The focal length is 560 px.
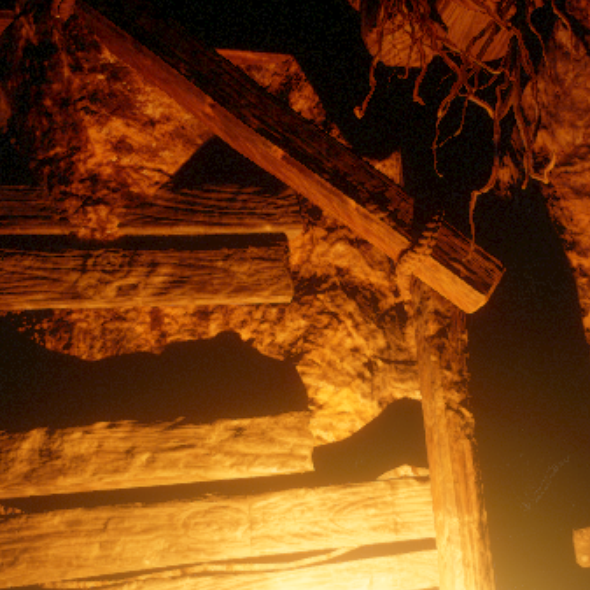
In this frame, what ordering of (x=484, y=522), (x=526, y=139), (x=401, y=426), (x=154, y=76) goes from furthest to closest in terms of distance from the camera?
(x=401, y=426)
(x=154, y=76)
(x=484, y=522)
(x=526, y=139)

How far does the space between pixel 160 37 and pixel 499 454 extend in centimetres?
213

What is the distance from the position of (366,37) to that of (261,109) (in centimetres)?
48

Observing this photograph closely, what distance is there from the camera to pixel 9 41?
2.42 metres

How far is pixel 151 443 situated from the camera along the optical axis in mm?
2128

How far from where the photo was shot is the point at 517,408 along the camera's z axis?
239cm

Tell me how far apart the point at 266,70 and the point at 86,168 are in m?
0.87

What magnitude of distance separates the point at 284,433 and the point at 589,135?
81.7 inches

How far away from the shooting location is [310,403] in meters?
2.30

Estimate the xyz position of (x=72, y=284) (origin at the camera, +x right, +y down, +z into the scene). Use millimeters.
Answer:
(-850, -17, 2310)

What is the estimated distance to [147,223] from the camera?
7.92 feet

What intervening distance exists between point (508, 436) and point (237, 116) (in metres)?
1.72

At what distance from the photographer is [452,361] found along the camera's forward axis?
6.74 feet

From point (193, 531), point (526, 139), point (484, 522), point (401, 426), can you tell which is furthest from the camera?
point (401, 426)

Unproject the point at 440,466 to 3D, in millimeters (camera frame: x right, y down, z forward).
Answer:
(540, 640, 1956)

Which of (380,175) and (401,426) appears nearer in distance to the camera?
(380,175)

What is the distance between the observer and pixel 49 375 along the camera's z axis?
236 cm

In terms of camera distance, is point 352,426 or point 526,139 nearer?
point 526,139

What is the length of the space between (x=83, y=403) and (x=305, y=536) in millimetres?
1040

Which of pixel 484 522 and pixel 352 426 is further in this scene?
pixel 352 426

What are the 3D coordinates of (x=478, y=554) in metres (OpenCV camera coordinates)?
(0.66, 0.93, 1.83)

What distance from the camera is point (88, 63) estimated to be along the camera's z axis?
2337 mm

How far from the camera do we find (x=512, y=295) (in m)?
2.48
